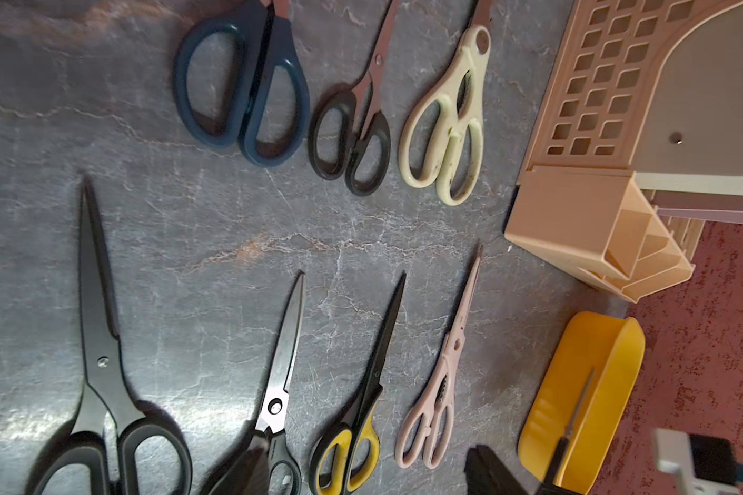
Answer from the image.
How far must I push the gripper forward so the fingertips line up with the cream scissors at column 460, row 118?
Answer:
Looks like 22.4 cm.
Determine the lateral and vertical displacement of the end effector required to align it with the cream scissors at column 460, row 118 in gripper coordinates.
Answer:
It's 7.1 cm right and 5.9 cm up in the gripper's frame.
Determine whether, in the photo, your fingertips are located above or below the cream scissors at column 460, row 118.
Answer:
The fingertips appear below the cream scissors at column 460, row 118 in the photo.
